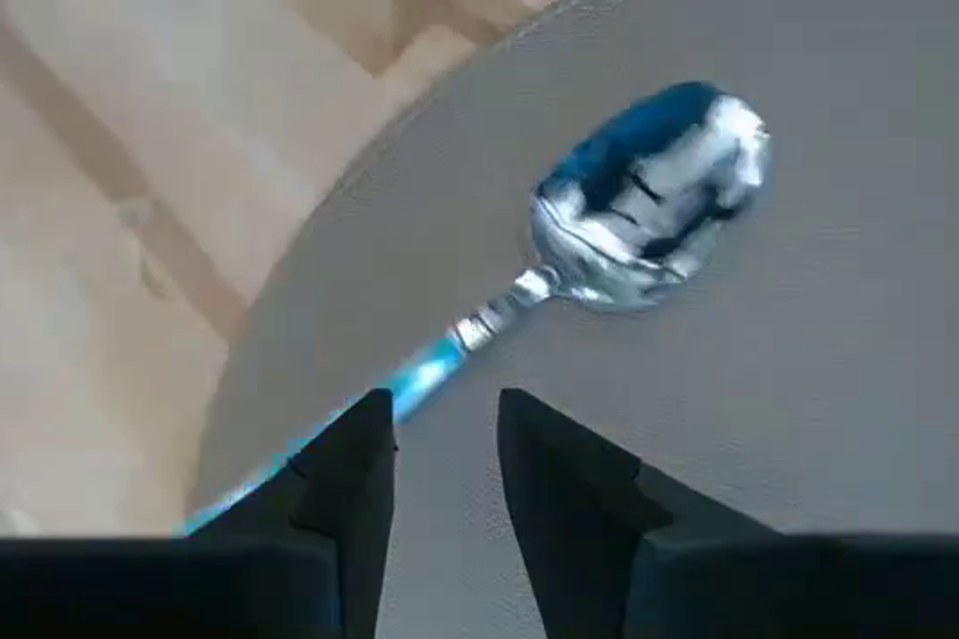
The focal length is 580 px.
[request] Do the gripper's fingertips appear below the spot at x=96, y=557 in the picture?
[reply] no
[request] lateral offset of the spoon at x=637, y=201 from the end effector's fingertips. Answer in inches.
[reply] right by 1.9 in
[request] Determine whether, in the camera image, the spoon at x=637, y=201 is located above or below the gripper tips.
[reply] above
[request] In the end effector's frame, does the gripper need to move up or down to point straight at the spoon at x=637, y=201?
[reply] up
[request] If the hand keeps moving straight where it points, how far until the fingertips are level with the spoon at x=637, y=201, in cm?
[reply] approx. 4.6 cm
